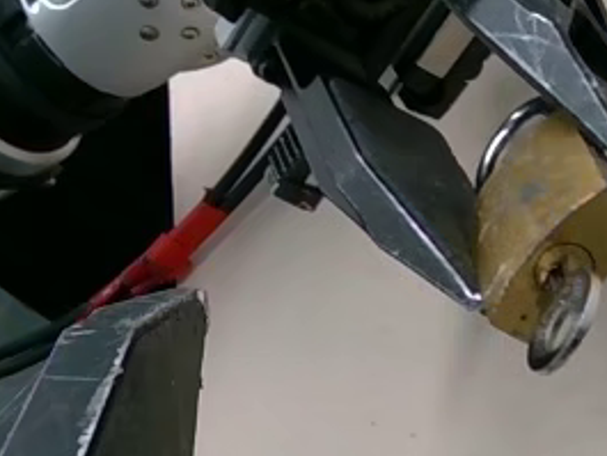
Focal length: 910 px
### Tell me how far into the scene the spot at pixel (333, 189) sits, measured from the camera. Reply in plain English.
It's 6.0 inches away.

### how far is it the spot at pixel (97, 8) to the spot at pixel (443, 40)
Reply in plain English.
They're about 4.3 inches apart.

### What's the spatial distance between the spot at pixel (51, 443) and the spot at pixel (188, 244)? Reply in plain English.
Roughly 10.1 inches.

